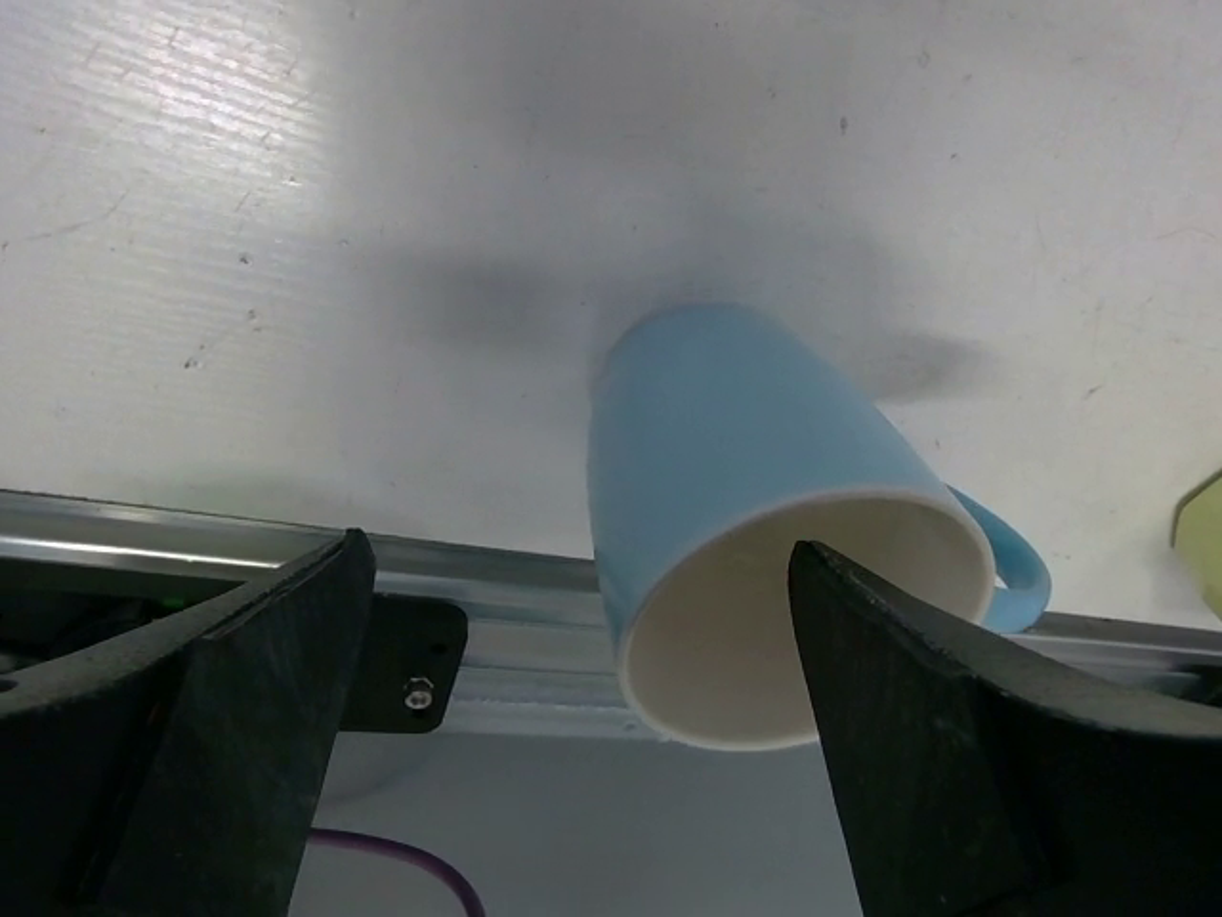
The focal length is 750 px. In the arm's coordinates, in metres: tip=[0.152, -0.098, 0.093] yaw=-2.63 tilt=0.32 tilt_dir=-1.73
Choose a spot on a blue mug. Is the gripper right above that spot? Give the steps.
Blue mug: at (736, 449)
Spot straight below the gripper: (530, 344)
Error right in the picture ≈ 0.033 m
Error up in the picture ≈ 0.017 m, ignoring height (the point only appears below the landing spot because of the viewpoint)
Picture right, in the arm's axes = (cos(yaw), sin(yaw)) = (cos(-2.63), sin(-2.63)) = (-0.872, -0.490)
Picture up, in the arm's axes = (-sin(yaw), cos(yaw)) = (0.490, -0.872)
Move = error right * picture right + error up * picture up = 0.033 * (-0.872, -0.490) + 0.017 * (0.490, -0.872) = (-0.020, -0.031) m
New position = tip + move = (0.152, -0.098) + (-0.020, -0.031) = (0.132, -0.129) m
Length of the move = sqrt((-0.020)^2 + (-0.031)^2) = 0.037 m
Lined up (within 0.02 m)? 0.037 >= 0.02, so no
